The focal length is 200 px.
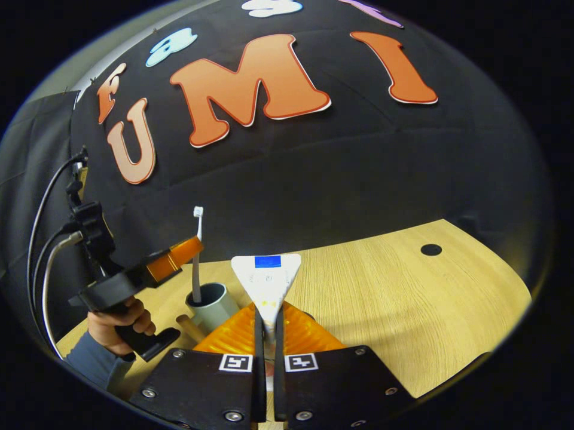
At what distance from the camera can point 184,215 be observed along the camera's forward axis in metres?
0.58

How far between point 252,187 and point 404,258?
426 millimetres

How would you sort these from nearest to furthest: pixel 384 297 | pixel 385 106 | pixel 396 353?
1. pixel 396 353
2. pixel 384 297
3. pixel 385 106

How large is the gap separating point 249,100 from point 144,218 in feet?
2.01

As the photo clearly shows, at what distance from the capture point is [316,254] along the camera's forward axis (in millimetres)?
509

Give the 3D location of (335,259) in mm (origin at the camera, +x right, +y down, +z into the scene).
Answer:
(119, 118, 457)

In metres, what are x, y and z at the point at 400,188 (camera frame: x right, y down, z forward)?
(0.316, -0.090, 0.480)

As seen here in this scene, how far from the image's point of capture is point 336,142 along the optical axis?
44.8 cm

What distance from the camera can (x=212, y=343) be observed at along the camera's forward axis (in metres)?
0.08

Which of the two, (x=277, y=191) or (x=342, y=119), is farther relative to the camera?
(x=277, y=191)

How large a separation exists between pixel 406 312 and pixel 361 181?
1.198 feet

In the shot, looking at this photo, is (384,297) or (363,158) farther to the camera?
(363,158)

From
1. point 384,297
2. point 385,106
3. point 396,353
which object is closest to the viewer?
point 396,353

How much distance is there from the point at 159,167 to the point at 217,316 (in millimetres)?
543

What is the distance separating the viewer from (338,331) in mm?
245

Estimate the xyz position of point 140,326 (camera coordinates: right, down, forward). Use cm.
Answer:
(-15.8, 13.7, 13.5)

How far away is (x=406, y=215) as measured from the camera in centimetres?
50.4

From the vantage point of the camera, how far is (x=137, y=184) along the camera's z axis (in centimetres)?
55.9

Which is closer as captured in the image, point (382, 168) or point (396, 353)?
point (396, 353)

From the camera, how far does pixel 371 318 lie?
252 mm

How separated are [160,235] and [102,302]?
0.64m

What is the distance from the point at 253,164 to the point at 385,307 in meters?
0.46

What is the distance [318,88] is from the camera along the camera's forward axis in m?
0.39
